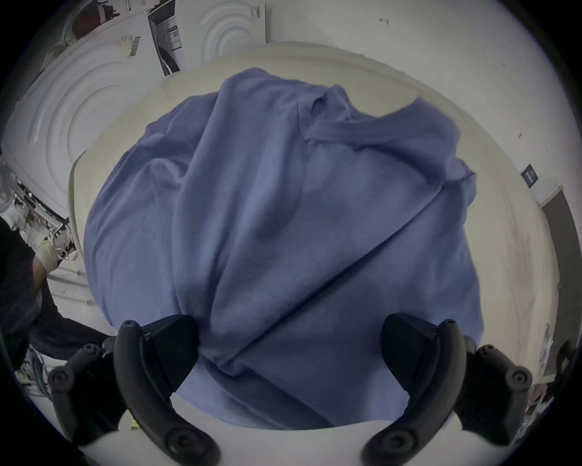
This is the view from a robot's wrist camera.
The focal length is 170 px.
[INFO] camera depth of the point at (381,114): 16.4cm
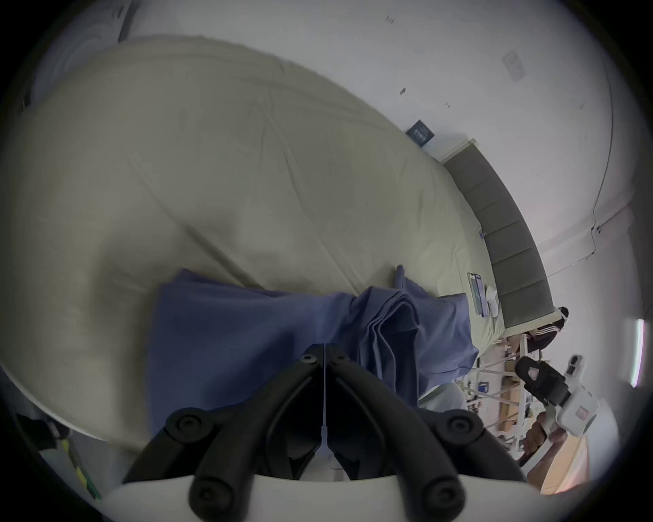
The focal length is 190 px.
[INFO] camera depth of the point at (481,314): 51.3cm
